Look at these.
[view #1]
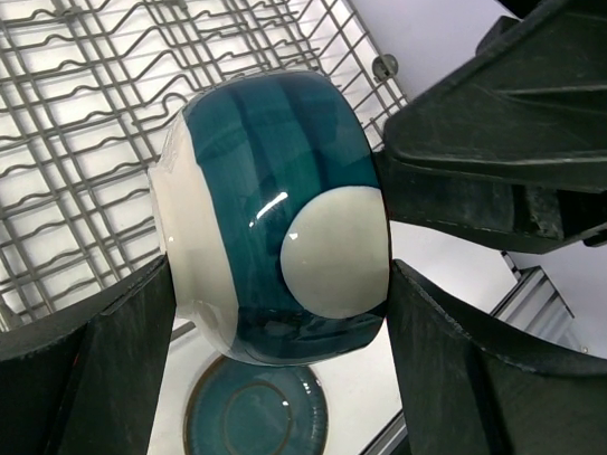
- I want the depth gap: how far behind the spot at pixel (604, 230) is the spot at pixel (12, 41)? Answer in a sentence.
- Relative to the spot at pixel (604, 230), the spot at pixel (12, 41) is further back by 0.256 m.
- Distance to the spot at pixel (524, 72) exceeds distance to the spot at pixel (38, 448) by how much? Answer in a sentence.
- How much farther the spot at pixel (524, 72) is than the spot at pixel (38, 448) from the camera: 0.043 m.
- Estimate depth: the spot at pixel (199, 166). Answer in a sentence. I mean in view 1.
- In camera coordinates, the spot at pixel (199, 166) has a depth of 0.126 m.
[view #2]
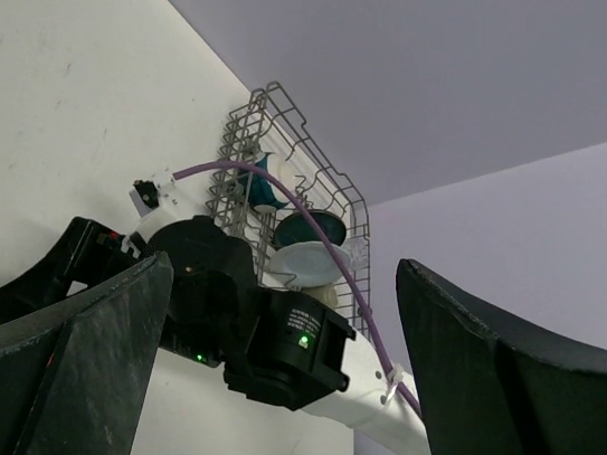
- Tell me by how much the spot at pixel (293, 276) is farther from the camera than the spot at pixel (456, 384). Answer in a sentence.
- Taking the spot at pixel (456, 384) as the reference, the spot at pixel (293, 276) is farther away by 0.727 m.
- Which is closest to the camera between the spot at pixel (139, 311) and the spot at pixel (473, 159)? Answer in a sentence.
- The spot at pixel (139, 311) and the spot at pixel (473, 159) differ in depth, and the closer of them is the spot at pixel (139, 311).
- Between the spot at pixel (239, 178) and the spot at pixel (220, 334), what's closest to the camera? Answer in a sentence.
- Comparing the spot at pixel (239, 178) and the spot at pixel (220, 334), the smaller distance from the camera belongs to the spot at pixel (220, 334).
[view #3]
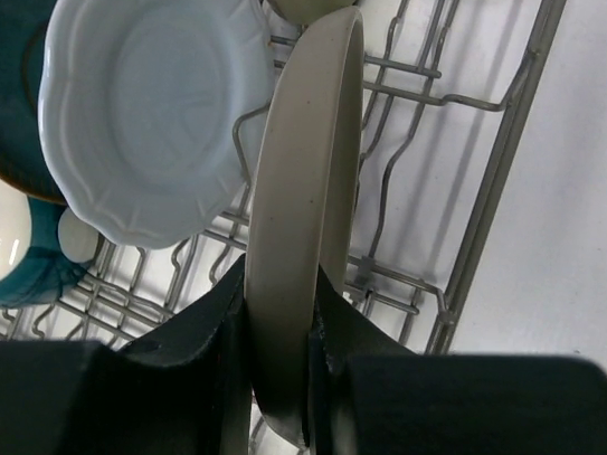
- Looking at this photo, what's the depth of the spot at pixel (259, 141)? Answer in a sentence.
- From the viewpoint of this photo, the spot at pixel (259, 141) is 0.271 m away.
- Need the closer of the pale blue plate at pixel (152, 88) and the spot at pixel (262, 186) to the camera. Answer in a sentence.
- The pale blue plate at pixel (152, 88) and the spot at pixel (262, 186) differ in depth, and the closer of them is the spot at pixel (262, 186).
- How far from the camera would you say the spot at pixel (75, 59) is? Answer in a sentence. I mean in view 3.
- In camera coordinates, the spot at pixel (75, 59) has a depth of 0.158 m.
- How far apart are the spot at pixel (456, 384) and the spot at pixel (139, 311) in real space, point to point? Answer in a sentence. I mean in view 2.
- As the crow flies, the spot at pixel (456, 384) to the spot at pixel (139, 311) is 0.083 m.
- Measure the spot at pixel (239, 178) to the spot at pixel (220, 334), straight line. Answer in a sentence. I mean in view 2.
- The segment joining the spot at pixel (239, 178) and the spot at pixel (220, 334) has a length of 0.448 m.
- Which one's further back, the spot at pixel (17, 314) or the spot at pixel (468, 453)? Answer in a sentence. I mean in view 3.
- As for the spot at pixel (17, 314) and the spot at pixel (468, 453), the farther away is the spot at pixel (17, 314).
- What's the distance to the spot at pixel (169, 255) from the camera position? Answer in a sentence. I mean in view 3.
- The spot at pixel (169, 255) lies at roughly 0.293 m from the camera.
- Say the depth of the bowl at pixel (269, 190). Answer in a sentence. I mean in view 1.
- The camera's distance to the bowl at pixel (269, 190) comes out to 0.121 m.
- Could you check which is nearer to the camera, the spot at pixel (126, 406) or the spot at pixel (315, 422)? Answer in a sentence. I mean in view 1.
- In the depth comparison of the spot at pixel (126, 406) and the spot at pixel (315, 422), the closer one is the spot at pixel (126, 406).
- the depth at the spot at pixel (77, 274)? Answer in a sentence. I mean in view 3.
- From the lens, the spot at pixel (77, 274) is about 0.292 m away.
